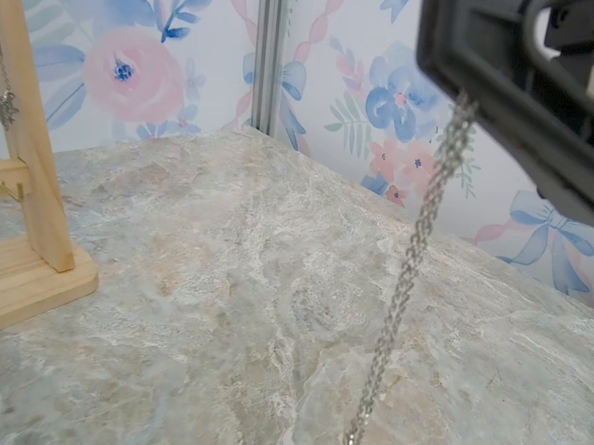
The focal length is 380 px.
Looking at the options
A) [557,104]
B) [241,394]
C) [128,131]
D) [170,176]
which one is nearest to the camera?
[557,104]

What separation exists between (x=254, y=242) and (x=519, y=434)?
33.3 centimetres

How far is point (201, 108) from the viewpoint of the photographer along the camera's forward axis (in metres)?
0.73

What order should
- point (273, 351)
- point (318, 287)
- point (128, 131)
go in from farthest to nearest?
point (128, 131) > point (318, 287) > point (273, 351)

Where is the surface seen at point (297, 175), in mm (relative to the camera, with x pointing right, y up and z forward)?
(6, 67, 641)

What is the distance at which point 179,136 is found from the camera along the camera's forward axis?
0.68m

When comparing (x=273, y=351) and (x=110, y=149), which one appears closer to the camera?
(x=273, y=351)

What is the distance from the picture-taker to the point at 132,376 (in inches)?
11.88

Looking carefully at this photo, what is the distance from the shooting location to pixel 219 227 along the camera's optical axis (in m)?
0.48

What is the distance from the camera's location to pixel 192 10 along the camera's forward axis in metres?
0.66

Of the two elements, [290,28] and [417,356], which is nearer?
[417,356]

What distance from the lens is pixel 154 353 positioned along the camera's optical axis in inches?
12.62

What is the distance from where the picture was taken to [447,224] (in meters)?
0.62

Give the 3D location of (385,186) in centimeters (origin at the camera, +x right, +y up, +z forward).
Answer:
(16.2, 6.0, 68.7)

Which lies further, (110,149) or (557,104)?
(110,149)

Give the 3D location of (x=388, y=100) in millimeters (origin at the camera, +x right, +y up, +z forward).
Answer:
(155, 187, 645)

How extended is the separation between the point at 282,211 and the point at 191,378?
10.67 inches

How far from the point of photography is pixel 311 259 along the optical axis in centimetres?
45.2

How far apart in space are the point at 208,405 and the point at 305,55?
607mm

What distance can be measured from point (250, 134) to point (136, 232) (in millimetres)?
345

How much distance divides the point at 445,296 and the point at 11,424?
1.257ft

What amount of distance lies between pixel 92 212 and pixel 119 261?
0.09m

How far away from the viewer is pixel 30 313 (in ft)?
1.11
